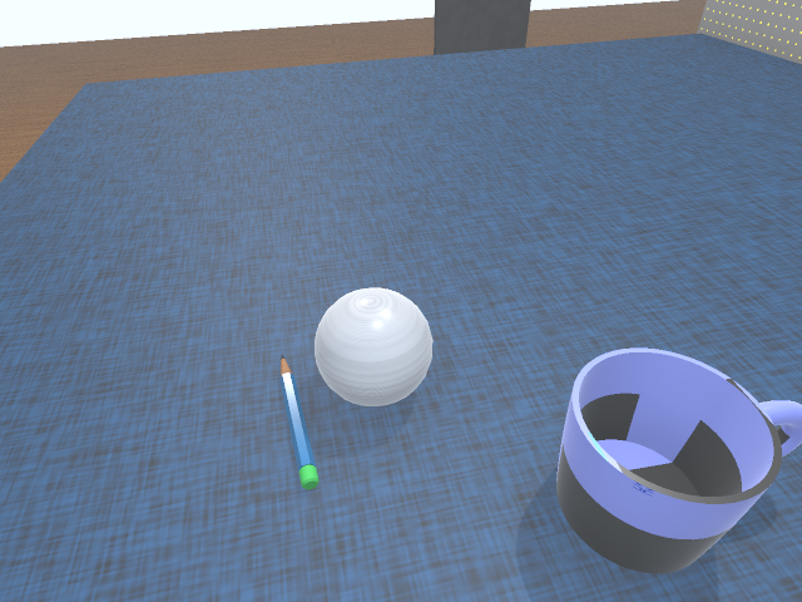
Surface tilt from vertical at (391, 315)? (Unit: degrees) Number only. 66
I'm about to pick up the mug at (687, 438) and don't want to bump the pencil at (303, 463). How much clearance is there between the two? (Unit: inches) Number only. 4.4
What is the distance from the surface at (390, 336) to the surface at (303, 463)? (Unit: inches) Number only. 2.9
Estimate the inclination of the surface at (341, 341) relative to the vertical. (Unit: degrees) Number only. 42
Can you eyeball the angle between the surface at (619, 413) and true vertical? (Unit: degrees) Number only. 4
